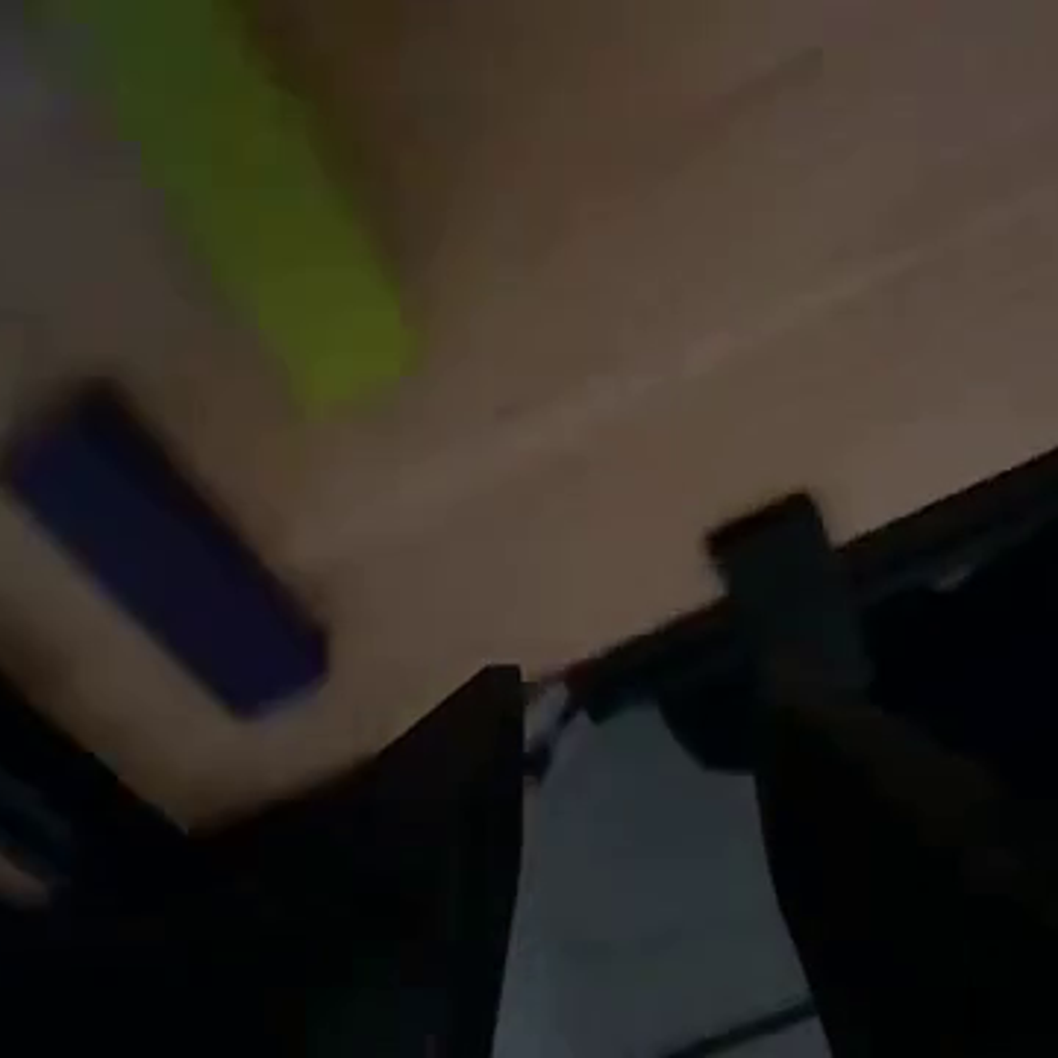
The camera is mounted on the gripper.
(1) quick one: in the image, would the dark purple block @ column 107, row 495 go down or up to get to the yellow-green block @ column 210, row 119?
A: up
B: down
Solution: A
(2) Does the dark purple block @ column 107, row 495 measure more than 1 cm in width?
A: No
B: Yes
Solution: B
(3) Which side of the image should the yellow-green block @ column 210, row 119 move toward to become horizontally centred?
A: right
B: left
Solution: A
